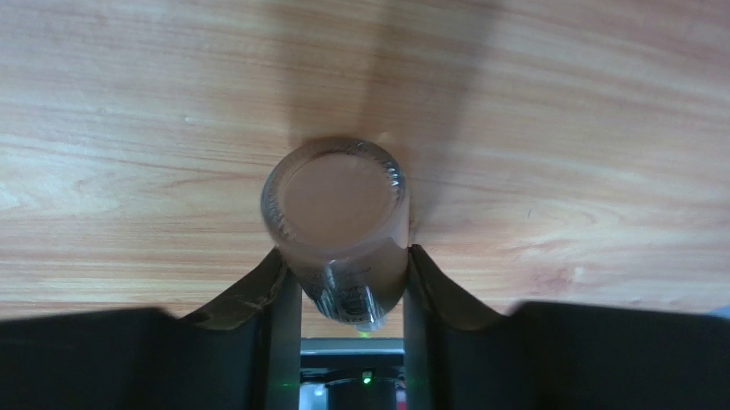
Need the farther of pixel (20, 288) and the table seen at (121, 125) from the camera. Pixel (20, 288).
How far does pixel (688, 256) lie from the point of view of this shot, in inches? About 7.5 in.
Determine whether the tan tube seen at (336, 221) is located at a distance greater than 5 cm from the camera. Yes.
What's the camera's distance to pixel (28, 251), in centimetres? About 14.4 cm.
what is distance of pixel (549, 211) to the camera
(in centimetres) About 14.3 cm.
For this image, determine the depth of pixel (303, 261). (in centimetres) About 9.4 cm.
